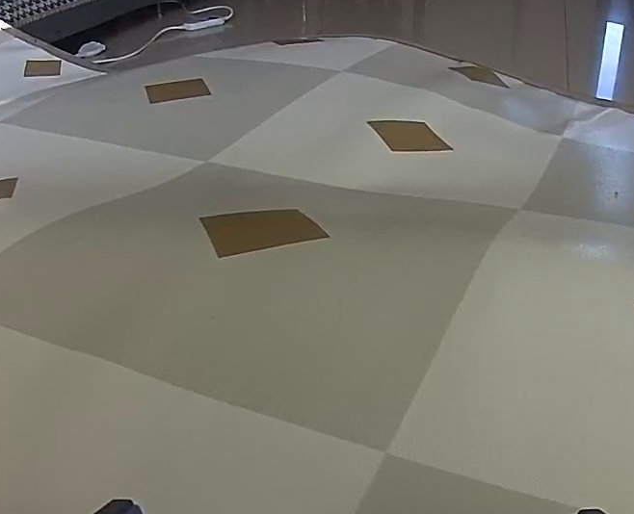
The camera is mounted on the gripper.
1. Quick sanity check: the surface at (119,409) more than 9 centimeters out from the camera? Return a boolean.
true
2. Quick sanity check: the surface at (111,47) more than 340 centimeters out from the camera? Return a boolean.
false
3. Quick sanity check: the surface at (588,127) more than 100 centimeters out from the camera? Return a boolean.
false
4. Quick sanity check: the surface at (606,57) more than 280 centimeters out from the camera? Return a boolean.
false
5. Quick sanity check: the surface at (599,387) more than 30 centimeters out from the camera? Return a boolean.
false
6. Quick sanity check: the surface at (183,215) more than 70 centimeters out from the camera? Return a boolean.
false
